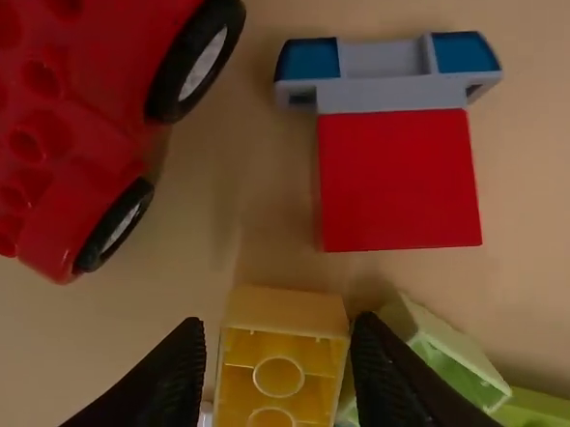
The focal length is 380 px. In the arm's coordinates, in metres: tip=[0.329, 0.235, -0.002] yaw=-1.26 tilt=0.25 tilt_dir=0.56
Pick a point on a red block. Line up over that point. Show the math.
Red block: pixel (401, 181)
Where the gripper would land: (280, 335)
Offset right in the picture: about 0.025 m
Offset up in the picture: about 0.040 m
Picture right, in the arm's axes = (cos(yaw), sin(yaw)) = (cos(-1.26), sin(-1.26)) = (0.306, -0.952)
Picture up, in the arm's axes = (-sin(yaw), cos(yaw)) = (0.952, 0.306)
Move = offset right * picture right + offset up * picture up = 0.025 * (0.306, -0.952) + 0.040 * (0.952, 0.306) = (0.046, -0.012) m
New position = tip + move = (0.329, 0.235) + (0.046, -0.012) = (0.375, 0.223) m
Distance to move = sqrt(0.046^2 + (-0.012)^2) = 0.048 m
Lined up to begin with (within 0.02 m)? 0.048 >= 0.02, so no
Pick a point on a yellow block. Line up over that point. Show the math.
Yellow block: pixel (280, 378)
Where the gripper would land: (280, 335)
Offset right in the picture: about -0.001 m
Offset up in the picture: about -0.012 m
Picture right, in the arm's axes = (cos(yaw), sin(yaw)) = (cos(-1.26), sin(-1.26)) = (0.306, -0.952)
Picture up, in the arm's axes = (-sin(yaw), cos(yaw)) = (0.952, 0.306)
Move = offset right * picture right + offset up * picture up = -0.001 * (0.306, -0.952) + (-0.012) * (0.952, 0.306) = (-0.012, -0.003) m
New position = tip + move = (0.329, 0.235) + (-0.012, -0.003) = (0.317, 0.232) m
Distance to move = sqrt((-0.012)^2 + (-0.003)^2) = 0.012 m
Lined up to begin with (within 0.02 m)? 0.012 < 0.02, so yes
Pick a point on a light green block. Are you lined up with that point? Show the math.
Light green block: pixel (449, 355)
Where the gripper would land: (280, 335)
Offset right in the picture: about 0.041 m
Offset up in the picture: about -0.003 m
Picture right, in the arm's axes = (cos(yaw), sin(yaw)) = (cos(-1.26), sin(-1.26)) = (0.306, -0.952)
Picture up, in the arm's axes = (-sin(yaw), cos(yaw)) = (0.952, 0.306)
Move = offset right * picture right + offset up * picture up = 0.041 * (0.306, -0.952) + (-0.003) * (0.952, 0.306) = (0.010, -0.040) m
New position = tip + move = (0.329, 0.235) + (0.010, -0.040) = (0.339, 0.195) m
Distance to move = sqrt(0.010^2 + (-0.040)^2) = 0.041 m
Lined up (within 0.02 m)? 0.041 >= 0.02, so no
